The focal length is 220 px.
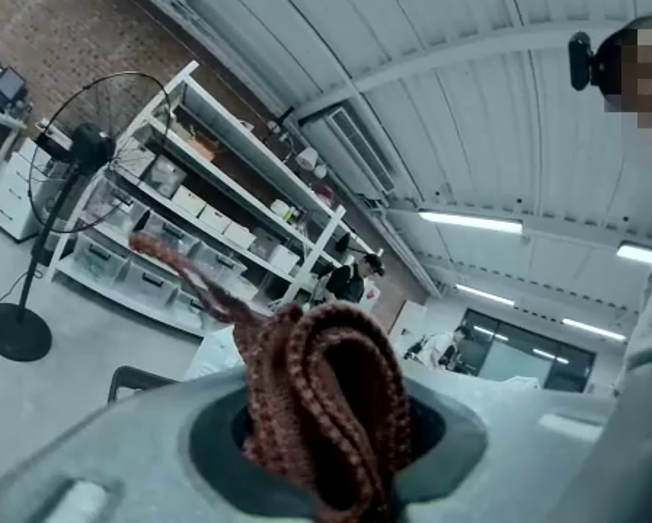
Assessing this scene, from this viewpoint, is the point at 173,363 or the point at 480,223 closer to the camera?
the point at 173,363

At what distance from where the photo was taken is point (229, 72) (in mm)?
1860

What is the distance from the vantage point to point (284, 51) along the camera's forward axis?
5.545 ft

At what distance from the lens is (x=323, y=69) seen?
1.725m

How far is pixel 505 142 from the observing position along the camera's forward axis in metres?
1.440

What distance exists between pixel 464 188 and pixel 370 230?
1.827 metres

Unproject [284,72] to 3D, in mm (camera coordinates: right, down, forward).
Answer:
(-488, -2118, 1957)

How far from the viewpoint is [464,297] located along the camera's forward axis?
5.029 m

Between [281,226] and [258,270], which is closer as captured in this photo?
[281,226]

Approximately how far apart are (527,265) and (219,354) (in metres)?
4.284

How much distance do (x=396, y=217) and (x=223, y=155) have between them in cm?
307.2

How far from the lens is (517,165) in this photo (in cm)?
155.9

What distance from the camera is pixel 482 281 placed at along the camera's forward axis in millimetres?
3902

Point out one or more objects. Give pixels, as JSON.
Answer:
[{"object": "reddish-brown cloth", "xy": [328, 389]}]

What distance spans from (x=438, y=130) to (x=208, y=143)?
2.125 meters

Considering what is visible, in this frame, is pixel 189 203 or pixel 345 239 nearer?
pixel 189 203

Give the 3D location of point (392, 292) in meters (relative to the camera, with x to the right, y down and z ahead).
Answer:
(1.497, 0.705, 4.832)

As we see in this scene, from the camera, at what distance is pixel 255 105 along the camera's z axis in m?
2.167
